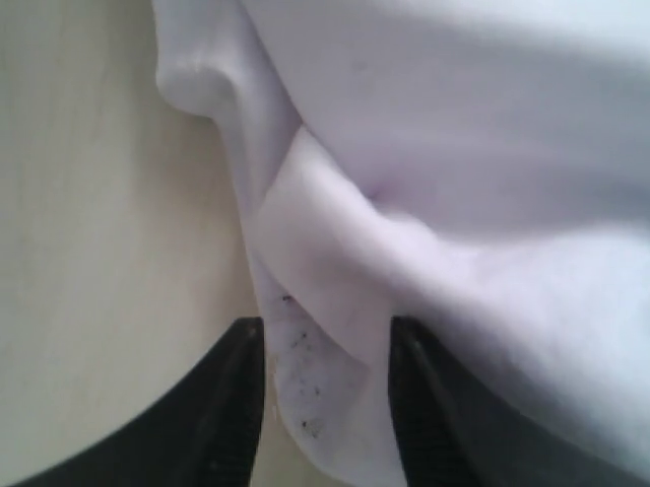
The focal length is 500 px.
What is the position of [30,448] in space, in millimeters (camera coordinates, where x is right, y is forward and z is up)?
(-113, 195, -88)

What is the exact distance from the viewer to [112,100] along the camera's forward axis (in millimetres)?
170

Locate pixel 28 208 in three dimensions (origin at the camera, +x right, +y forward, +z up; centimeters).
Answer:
(-10.4, 17.9, 0.4)

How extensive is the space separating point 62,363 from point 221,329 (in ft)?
0.20

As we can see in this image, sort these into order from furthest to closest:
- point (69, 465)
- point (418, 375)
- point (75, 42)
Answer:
point (75, 42) > point (418, 375) > point (69, 465)

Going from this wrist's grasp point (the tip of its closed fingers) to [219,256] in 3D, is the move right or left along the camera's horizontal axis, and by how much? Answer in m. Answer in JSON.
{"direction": "left", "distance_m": 0.038}

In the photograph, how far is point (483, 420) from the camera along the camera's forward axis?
2.94 inches

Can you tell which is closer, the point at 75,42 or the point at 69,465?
the point at 69,465

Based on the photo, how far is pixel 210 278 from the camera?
0.581 ft

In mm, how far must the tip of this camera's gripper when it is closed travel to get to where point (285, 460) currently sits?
87

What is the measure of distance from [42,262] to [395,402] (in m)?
0.14

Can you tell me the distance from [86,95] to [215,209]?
58 mm

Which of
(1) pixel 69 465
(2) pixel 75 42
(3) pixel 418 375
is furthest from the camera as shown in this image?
(2) pixel 75 42

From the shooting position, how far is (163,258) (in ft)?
0.58

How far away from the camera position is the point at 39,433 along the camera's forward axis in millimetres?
193

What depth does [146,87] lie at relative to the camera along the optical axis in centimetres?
16.8

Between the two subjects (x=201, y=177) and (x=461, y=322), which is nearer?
(x=461, y=322)

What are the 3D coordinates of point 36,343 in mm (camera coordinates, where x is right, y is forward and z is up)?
(-106, 187, -45)

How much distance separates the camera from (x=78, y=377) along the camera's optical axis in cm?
18.8

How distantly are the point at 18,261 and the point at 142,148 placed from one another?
2.48 inches

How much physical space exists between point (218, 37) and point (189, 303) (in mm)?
92

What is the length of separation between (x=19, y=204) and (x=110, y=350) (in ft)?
0.20

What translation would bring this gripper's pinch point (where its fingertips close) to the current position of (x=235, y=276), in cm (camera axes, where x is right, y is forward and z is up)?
(-3.3, 5.6, 1.2)

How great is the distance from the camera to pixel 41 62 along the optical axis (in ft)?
0.56

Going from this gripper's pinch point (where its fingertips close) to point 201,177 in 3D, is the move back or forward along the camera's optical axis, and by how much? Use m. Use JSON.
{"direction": "forward", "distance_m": 0.052}

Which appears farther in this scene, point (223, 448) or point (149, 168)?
point (149, 168)

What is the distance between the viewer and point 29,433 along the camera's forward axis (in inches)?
7.62
